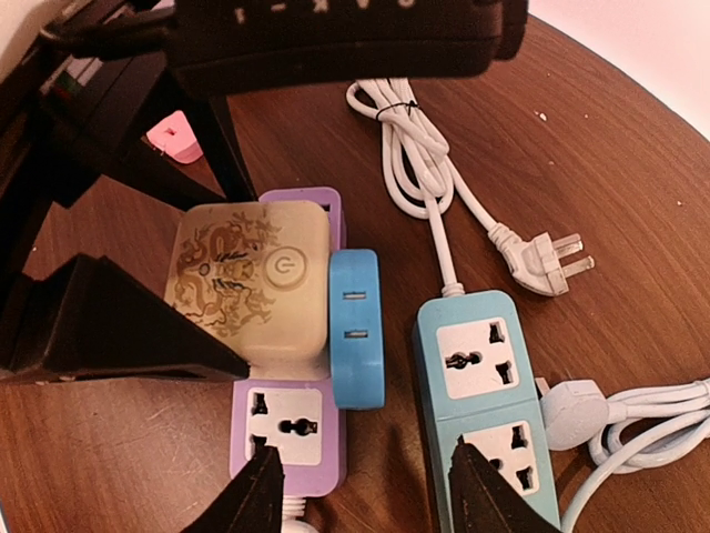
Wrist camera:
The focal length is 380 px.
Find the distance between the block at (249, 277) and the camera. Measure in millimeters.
116 mm
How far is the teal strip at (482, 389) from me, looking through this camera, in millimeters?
153 mm
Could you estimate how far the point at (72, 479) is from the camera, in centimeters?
16.1 cm
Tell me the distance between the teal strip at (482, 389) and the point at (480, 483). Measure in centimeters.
8.9 cm
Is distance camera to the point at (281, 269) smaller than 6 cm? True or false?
false
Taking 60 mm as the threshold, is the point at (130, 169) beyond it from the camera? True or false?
true
